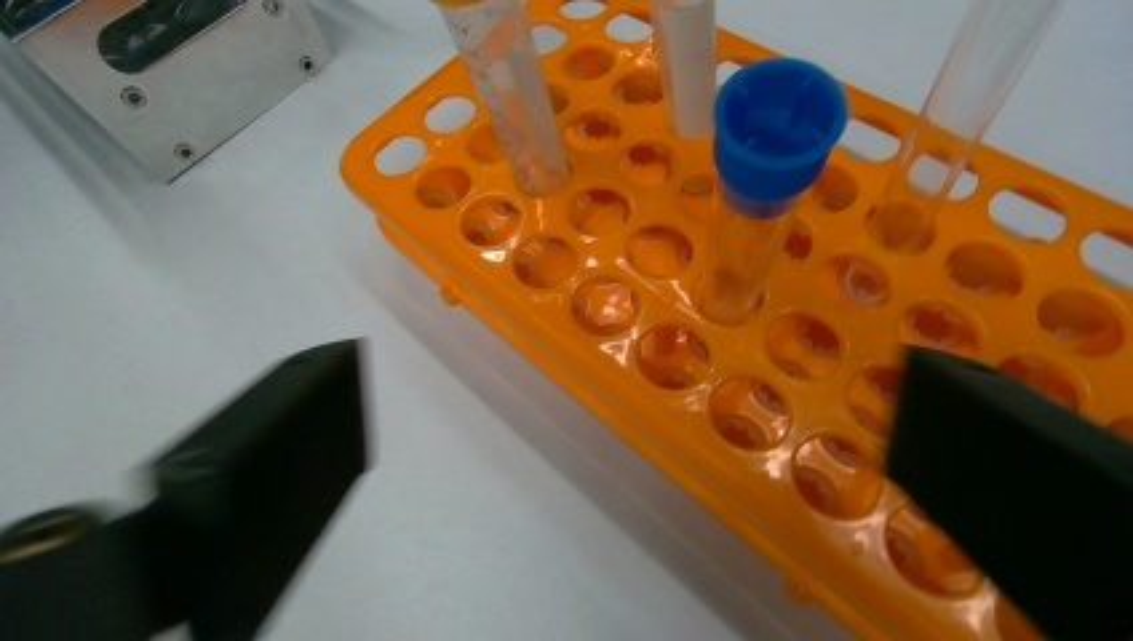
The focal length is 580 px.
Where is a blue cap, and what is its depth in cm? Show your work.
Position in the image: (781, 100)
Opposite edges: (758, 66), (799, 190)
Size in the image = √((799 - 758)² + (190 - 66)²) = 131 px
True size ≈ 1.7 cm
Distance = focal length · true size / size in the image = 580 · 1.7 / 131 = 7.5 cm
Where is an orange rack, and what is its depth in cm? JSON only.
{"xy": [752, 404], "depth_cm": 13.8}
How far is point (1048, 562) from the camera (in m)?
0.07
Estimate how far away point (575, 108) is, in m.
0.19
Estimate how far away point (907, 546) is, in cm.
12.1
